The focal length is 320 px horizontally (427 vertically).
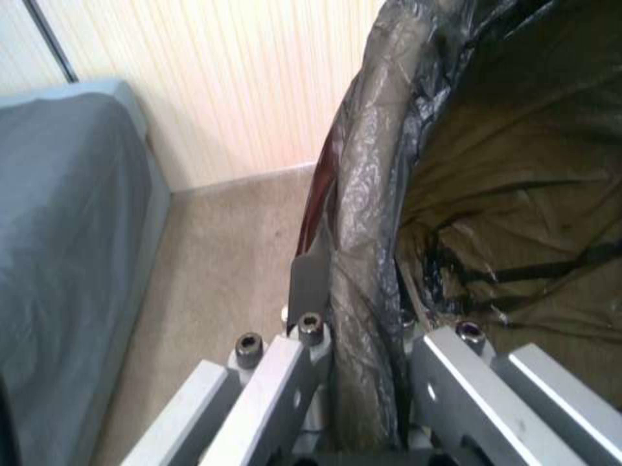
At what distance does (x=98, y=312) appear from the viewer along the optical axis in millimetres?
532

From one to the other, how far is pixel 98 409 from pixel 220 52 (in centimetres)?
58.1

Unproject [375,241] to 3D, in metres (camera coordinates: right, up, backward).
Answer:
(0.022, -0.001, -0.103)

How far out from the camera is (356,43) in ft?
2.349

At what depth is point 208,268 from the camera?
30.09 inches

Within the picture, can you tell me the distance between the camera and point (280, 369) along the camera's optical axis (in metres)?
0.085

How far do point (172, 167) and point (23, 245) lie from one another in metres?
0.478

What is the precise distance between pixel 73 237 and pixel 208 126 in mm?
396

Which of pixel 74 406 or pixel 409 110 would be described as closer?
pixel 409 110

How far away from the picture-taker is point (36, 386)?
413 mm

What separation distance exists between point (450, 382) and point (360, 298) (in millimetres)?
31

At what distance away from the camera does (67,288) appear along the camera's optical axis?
1.573ft

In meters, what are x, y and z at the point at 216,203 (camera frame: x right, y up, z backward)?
(-0.260, 0.069, -0.892)

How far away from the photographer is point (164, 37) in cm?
68.4

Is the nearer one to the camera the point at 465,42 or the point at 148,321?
the point at 465,42

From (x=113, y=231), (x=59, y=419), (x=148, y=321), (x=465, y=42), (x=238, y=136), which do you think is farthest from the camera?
(x=238, y=136)

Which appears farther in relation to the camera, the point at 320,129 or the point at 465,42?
the point at 320,129

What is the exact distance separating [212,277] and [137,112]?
1.101ft

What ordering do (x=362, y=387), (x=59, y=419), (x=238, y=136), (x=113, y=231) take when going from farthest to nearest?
(x=238, y=136)
(x=113, y=231)
(x=59, y=419)
(x=362, y=387)

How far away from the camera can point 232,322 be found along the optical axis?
67.0 cm

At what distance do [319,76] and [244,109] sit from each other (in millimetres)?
197

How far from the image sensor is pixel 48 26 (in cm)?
65.8

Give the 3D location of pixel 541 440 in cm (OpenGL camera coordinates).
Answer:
(4.6, -3.0, -6.2)
